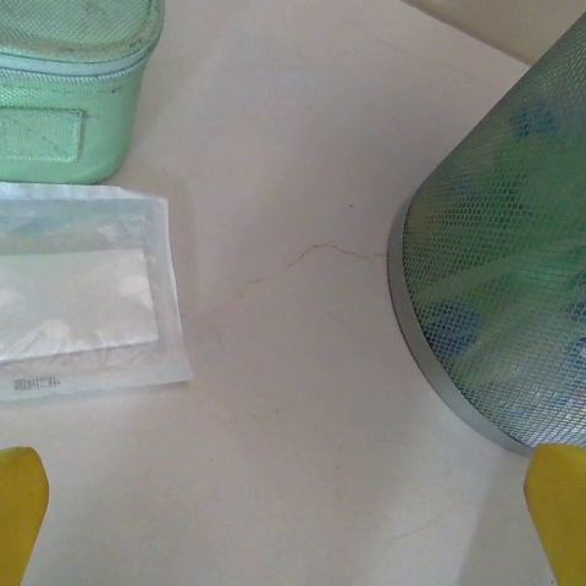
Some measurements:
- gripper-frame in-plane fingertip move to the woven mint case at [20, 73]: 3.7in to the left and 2.7in up
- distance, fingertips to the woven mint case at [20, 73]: 6.5in
